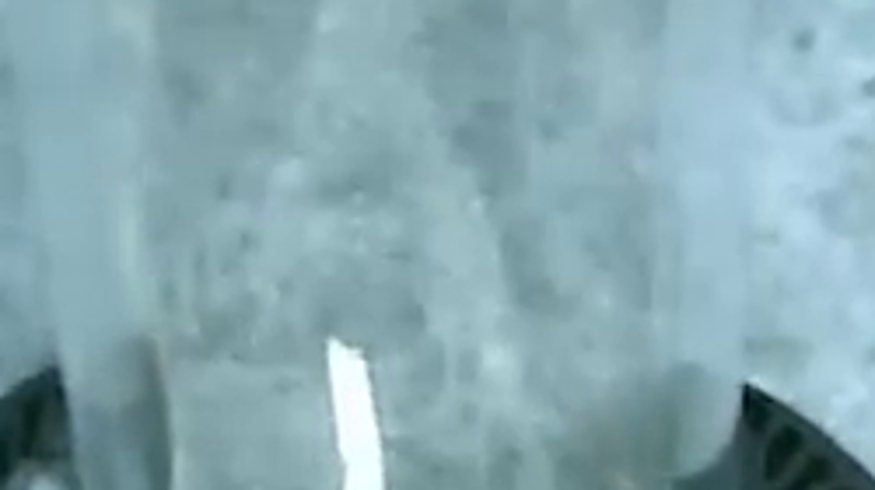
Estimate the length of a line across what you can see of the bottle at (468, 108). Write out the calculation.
True size ≈ 5.1 cm
Edges: (26, 108), (740, 108)
Apparent size = 740 − 26 = 714 px
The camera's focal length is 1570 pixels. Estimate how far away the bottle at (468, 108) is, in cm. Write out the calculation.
Distance from the camera = focal length × true size ÷ apparent size = 1570 × 5.1 ÷ 714 = 11.2 cm
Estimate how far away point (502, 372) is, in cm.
11.6
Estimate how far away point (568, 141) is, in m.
0.11
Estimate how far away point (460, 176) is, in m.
0.11
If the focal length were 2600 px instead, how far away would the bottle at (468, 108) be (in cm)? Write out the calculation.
Distance from the camera = focal length × true size ÷ apparent size = 2600 × 5.1 ÷ 714 = 18.6 cm
